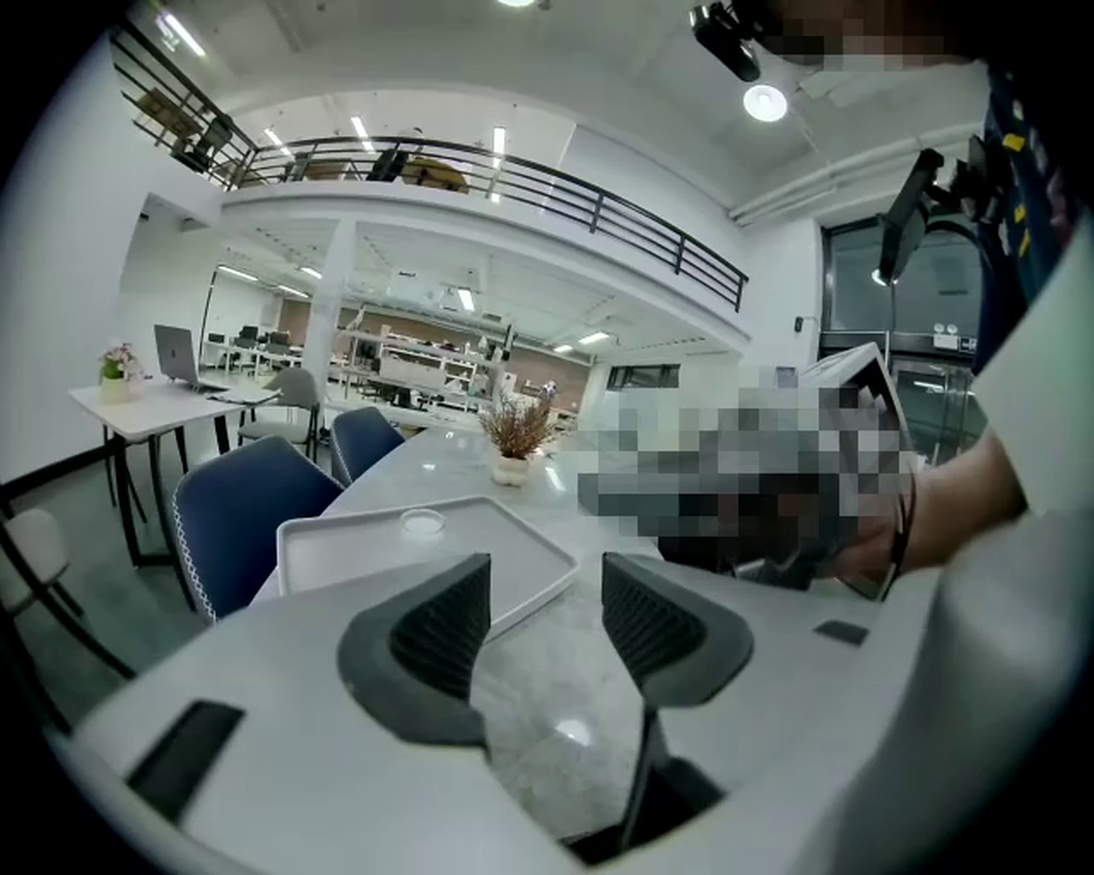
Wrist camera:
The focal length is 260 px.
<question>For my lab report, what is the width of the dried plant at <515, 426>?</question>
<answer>Somewhere near 16.8 cm.</answer>
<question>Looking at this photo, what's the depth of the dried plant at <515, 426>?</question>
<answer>It's about 63.4 cm away.</answer>
